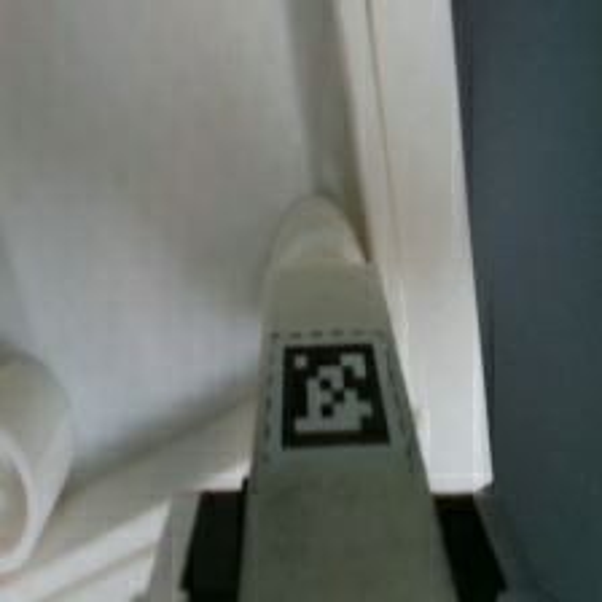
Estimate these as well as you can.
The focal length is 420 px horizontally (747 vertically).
Let me check the distance from the panel floor near <135, 243> to the round boss near <28, 444>. Answer in centimetres. Leave out the unit.
Answer:
5.0
Let me check the distance from pixel <76, 154> to pixel <192, 165>. Answer in centimetres. Leave out the unit.
Answer:
3.8
Let me check the distance from pixel <490, 205> to pixel <210, 447>. Answer in centimetres. Leave out the unit.
Answer:
11.0
Let me check the distance from pixel <415, 369> to pixel <528, 264>. Answer in centimetres. Leave out the unit.
Answer:
5.7
For this image, determine the depth of the panel floor near <135, 243>. Answer in centimetres. Leave out the unit.
Answer:
14.8
